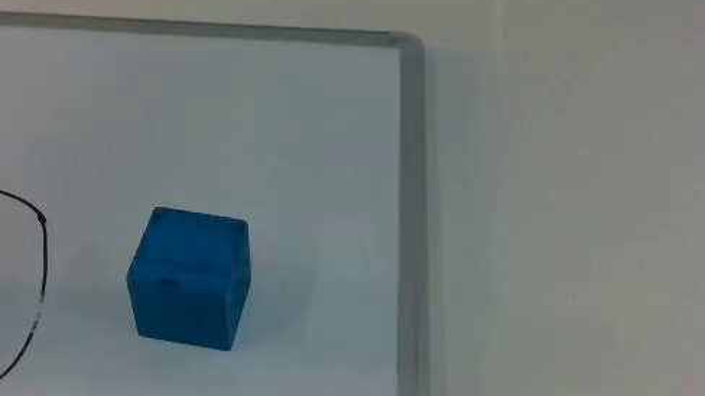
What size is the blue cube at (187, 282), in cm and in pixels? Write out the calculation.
Physical size ≈ 6.9 cm
Opposite edges: (178, 342), (199, 212)
Size in the image = √((199 − 178)² + (342 − 212)²) = 132 px
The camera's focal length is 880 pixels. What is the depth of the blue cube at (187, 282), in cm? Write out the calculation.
Distance from the camera = focal length × physical size / size in the image = 880 × 6.9 / 132 = 46.0 cm
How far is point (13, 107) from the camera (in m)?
0.588
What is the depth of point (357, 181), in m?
0.542
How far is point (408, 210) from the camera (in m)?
0.527
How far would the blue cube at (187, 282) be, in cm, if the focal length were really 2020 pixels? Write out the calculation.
Distance from the camera = focal length × physical size / size in the image = 2020 × 6.9 / 132 = 105.6 cm
